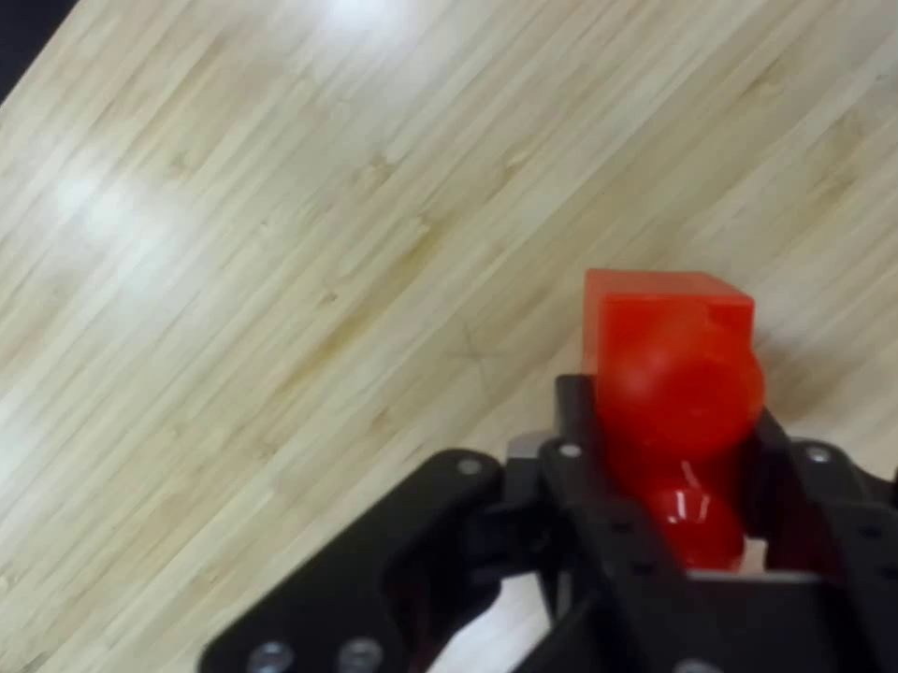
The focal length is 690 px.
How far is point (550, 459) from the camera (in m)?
0.124
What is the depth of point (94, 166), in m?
0.207
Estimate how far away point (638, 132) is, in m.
0.185
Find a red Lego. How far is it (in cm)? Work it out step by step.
Location: (673, 350)
Edge pixels: (597, 418), (755, 422)
Apparent span = √((755 - 597)² + (422 - 418)²) = 158 px
True span ≈ 3.2 cm
Depth = focal length · true span / apparent span = 690 · 3.2 / 158 = 14.0 cm
